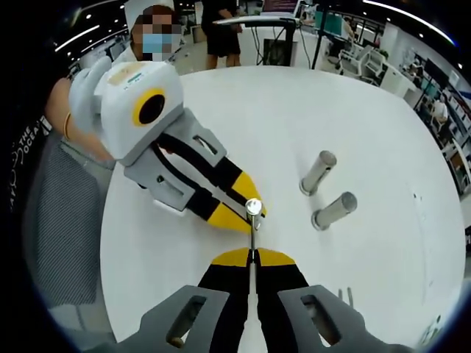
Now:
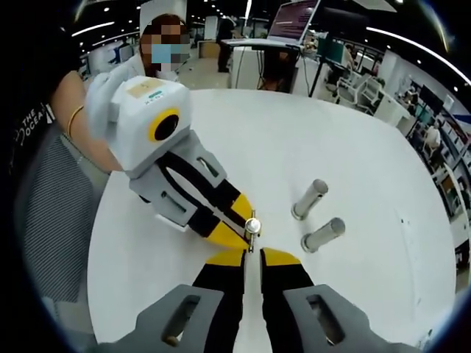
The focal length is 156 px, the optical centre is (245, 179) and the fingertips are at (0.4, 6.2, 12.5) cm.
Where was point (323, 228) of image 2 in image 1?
[334, 204]
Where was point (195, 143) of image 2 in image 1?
[191, 121]
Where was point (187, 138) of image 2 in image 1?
[181, 117]
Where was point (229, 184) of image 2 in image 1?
[229, 162]
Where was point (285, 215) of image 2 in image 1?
[294, 191]
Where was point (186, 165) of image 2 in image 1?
[182, 146]
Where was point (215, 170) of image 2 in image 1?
[214, 147]
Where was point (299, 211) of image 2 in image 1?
[307, 186]
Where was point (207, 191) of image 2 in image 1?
[207, 171]
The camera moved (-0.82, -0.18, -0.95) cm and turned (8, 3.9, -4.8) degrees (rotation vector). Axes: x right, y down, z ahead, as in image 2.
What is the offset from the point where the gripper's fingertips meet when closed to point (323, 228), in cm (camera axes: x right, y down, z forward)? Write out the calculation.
In image 1: (334, 204)
Lens distortion: too large to triangulate
Estimated depth ≈ 14.0 cm
Right of the camera ≈ 8.0 cm
Down from the camera ≈ 5.0 cm
Offset = (right, down, depth) - fingertips = (8.0, 5.0, 14.0) - (0.4, 6.2, 12.5) = (7.6, -1.2, 1.5) cm
Between the fingers? no
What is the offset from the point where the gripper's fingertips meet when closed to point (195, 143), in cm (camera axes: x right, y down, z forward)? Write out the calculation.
In image 1: (191, 121)
Lens distortion: too large to triangulate
Estimated depth ≈ 14.4 cm
Right of the camera ≈ -4.9 cm
Down from the camera ≈ -3.6 cm
Offset = (right, down, depth) - fingertips = (-4.9, -3.6, 14.4) - (0.4, 6.2, 12.5) = (-5.3, -9.8, 1.9) cm
Between the fingers? no
